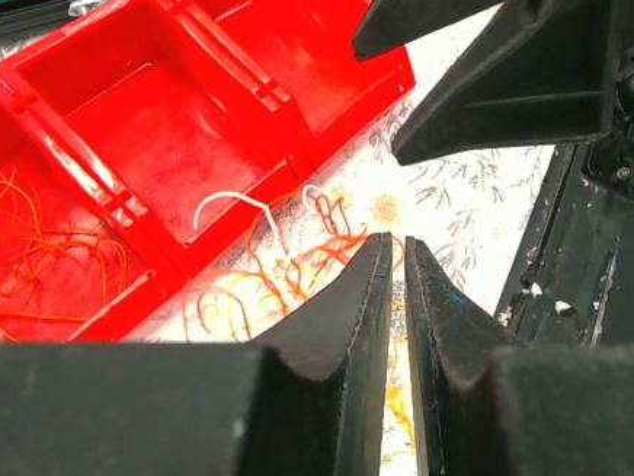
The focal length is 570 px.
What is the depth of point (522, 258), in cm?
48.9
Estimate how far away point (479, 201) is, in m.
0.495
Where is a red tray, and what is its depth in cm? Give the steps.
Pixel: (215, 80)
Edges: (94, 12), (235, 239)
Apparent size = sqrt((235 - 94)^2 + (239 - 12)^2) = 267 px
Real size: about 18.2 cm
Distance = focal length * real size / apparent size = 570 * 18.2 / 267 = 38.9 cm
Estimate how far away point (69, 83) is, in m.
0.406
